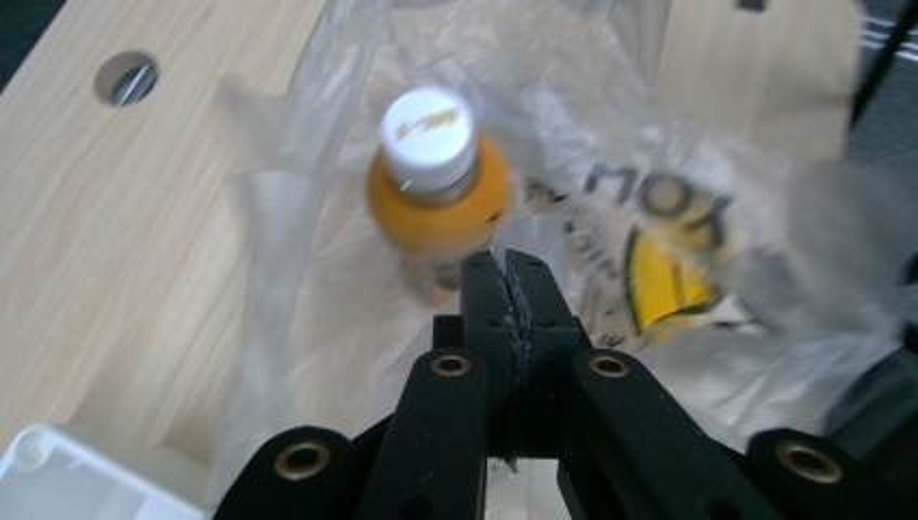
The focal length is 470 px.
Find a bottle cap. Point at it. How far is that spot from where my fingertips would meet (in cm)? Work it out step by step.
Where the fingertips would meet: at (499, 291), depth ≈ 11.4 cm
Bottle cap: at (429, 120), depth ≈ 15.2 cm
Forward = object depth - fingertip depth = 15.2 - 11.4 = 3.8 cm
Right of the fingertips ≈ -1.9 cm
Down from the fingertips ≈ -5.3 cm
Distance = √(forward² + right² + down²) = √(3.8² + (-1.9)² + (-5.3)²) = 6.8 cm
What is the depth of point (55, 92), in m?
0.356
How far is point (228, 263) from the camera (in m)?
0.317
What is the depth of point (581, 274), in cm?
29.7
